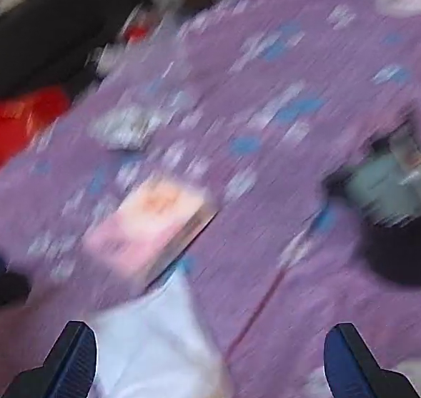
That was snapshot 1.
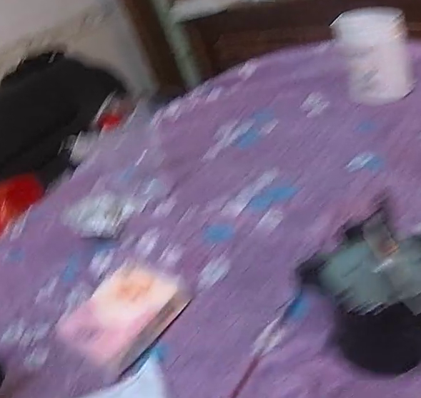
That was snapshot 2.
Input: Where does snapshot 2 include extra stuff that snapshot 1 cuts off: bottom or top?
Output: Top.
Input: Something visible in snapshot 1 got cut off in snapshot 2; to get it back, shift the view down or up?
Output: Down.
